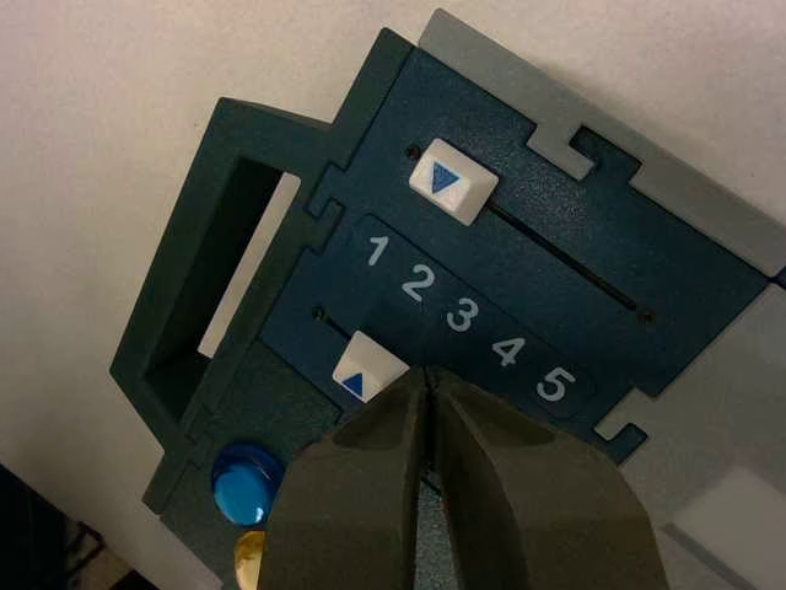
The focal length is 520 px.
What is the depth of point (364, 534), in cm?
7.0
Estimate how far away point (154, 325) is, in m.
0.186
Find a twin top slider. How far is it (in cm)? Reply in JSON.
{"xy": [452, 182], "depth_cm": 12.1}
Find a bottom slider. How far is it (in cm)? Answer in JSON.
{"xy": [369, 369], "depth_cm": 14.9}
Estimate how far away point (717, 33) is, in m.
0.177
